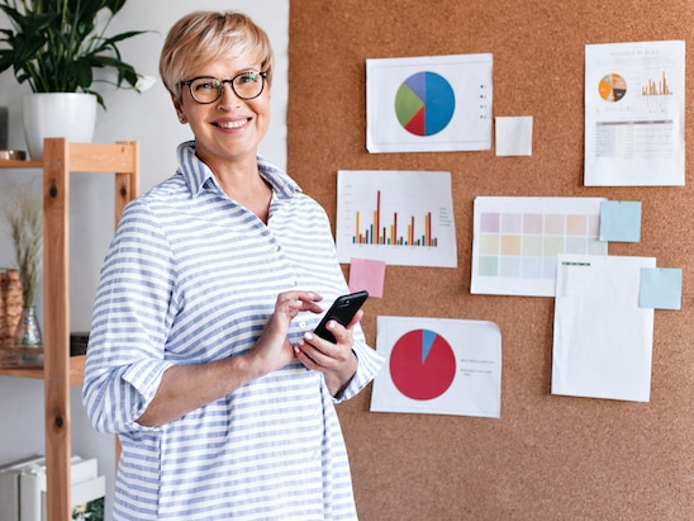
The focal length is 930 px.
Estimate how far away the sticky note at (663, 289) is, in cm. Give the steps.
Edge pixels: (639, 289), (681, 289)
True size ≈ 9.1 cm
Apparent size = 681 - 639 = 42 px
Depth = focal length × true size / apparent size = 930 × 9.1 / 42 = 201.5 cm
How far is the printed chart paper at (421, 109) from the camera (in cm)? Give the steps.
Edge pixels: (365, 103), (492, 103)
True size ≈ 29.5 cm
Apparent size = 492 - 365 = 127 px
Depth = focal length × true size / apparent size = 930 × 29.5 / 127 = 216.0 cm
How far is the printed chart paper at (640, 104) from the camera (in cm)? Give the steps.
Edge pixels: (634, 42), (634, 187)
True size ≈ 31.1 cm
Apparent size = 187 - 42 = 145 px
Depth = focal length × true size / apparent size = 930 × 31.1 / 145 = 199.5 cm
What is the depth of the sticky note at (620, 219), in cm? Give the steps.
Edge pixels: (599, 221), (641, 221)
True size ≈ 9.1 cm
Apparent size = 641 - 599 = 42 px
Depth = focal length × true size / apparent size = 930 × 9.1 / 42 = 201.5 cm
